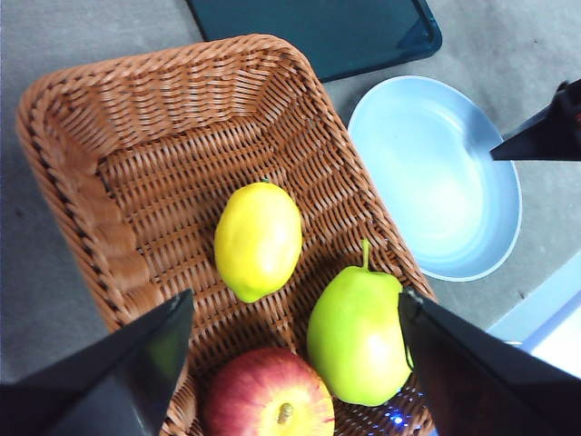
If the lemon were picked up and set down at the basket @ [109, 172], it would have traveled across the image to the left.
direction to move the green fruit @ [356, 331] to reach the lemon, left or right: left
In the image, the basket @ [109, 172] is, relative to the apple, on the left.
For the basket @ [109, 172] versus the apple in the camera frame, the vertical direction is up.
